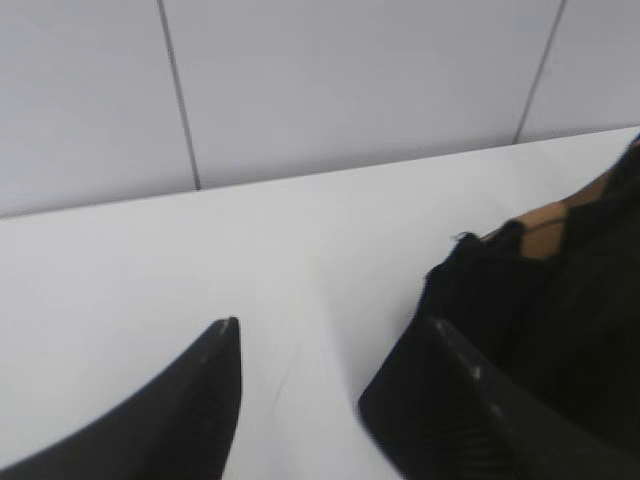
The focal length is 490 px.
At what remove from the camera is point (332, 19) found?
1.484ft

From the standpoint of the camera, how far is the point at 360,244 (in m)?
0.447

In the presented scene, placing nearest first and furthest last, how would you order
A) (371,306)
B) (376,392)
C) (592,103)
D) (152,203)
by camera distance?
(376,392) → (371,306) → (152,203) → (592,103)

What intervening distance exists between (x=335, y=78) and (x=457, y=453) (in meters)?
0.445

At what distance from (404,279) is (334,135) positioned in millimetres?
199

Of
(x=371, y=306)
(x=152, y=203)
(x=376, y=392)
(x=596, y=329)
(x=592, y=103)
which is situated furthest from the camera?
(x=592, y=103)

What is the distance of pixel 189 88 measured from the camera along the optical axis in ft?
1.489

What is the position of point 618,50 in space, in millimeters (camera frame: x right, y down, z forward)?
(351, -204, 584)

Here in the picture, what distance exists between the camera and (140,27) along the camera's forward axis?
399 mm

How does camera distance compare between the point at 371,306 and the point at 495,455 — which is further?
the point at 371,306

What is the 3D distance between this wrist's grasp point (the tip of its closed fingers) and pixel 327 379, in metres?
0.241

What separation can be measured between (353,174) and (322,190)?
0.044m

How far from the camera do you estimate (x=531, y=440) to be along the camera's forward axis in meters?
0.071

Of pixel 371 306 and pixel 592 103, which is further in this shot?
pixel 592 103

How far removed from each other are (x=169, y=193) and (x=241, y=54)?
0.530ft

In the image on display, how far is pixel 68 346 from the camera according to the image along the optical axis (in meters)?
0.356

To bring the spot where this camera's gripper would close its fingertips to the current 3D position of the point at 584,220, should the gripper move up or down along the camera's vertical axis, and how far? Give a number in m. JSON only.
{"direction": "up", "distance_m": 0.033}

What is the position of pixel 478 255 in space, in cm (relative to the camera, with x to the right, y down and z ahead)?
(6.4, 1.3, 19.9)

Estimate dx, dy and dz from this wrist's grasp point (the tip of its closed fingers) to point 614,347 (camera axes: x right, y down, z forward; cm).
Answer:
(10.4, 1.3, 5.8)

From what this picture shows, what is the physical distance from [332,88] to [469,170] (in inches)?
6.93

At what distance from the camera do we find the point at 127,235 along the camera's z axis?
439 millimetres

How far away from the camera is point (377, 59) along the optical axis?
496 mm

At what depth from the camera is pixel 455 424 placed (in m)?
0.093

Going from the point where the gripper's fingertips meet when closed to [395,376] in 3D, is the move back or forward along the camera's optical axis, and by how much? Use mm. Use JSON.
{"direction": "forward", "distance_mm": 152}

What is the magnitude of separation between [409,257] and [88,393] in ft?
0.889

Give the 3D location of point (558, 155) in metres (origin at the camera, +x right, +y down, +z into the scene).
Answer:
(0.277, -0.079, 0.576)
